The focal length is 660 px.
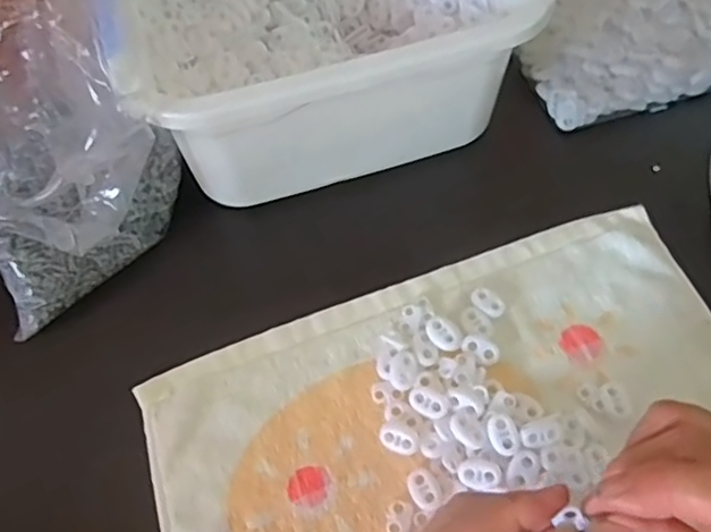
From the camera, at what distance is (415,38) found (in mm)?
438

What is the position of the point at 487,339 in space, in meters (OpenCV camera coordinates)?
(0.077, 0.043, 0.387)

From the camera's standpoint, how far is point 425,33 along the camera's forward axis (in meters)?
0.437

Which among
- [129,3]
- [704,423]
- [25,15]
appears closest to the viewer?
[704,423]

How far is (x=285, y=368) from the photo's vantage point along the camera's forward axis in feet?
1.281

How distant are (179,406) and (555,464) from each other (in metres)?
0.209

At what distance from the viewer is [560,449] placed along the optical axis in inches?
13.90

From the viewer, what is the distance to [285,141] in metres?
0.392

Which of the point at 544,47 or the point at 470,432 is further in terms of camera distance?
the point at 544,47

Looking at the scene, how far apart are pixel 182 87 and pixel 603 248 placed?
0.277m

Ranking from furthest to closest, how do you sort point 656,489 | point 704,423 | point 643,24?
1. point 643,24
2. point 704,423
3. point 656,489

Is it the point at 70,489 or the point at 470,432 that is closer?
the point at 470,432

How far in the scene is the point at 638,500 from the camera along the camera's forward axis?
0.752 ft

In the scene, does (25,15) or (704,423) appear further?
(25,15)

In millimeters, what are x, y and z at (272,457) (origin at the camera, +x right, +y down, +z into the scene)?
(-46, 105, 366)

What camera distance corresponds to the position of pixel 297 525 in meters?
0.348

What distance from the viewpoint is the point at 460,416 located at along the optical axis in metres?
0.358

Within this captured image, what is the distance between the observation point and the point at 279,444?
0.369 metres

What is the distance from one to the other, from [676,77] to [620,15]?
7.2 cm

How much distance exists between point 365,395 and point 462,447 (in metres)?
0.061

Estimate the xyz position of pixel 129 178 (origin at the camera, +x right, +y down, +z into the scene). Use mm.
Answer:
(-126, -49, 369)

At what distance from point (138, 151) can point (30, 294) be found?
0.120 metres

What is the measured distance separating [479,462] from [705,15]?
37.3cm
